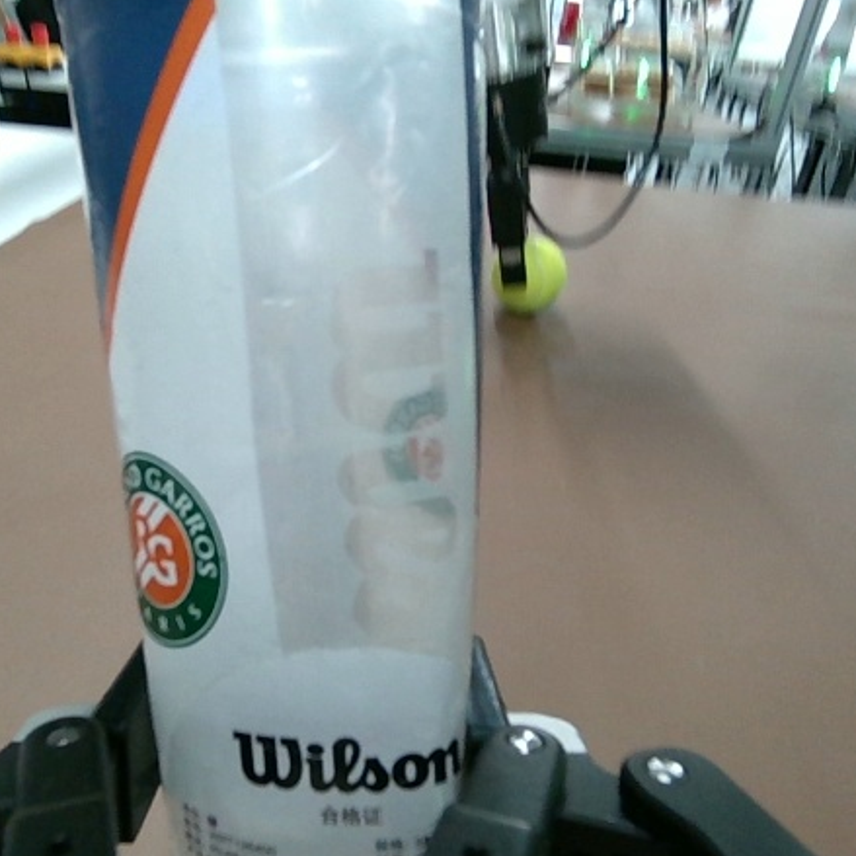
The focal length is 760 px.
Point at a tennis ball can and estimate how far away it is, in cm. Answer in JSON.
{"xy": [279, 94], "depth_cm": 9.8}
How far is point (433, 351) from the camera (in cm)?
11.0
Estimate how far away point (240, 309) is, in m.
0.10
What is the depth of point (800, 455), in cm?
51.5
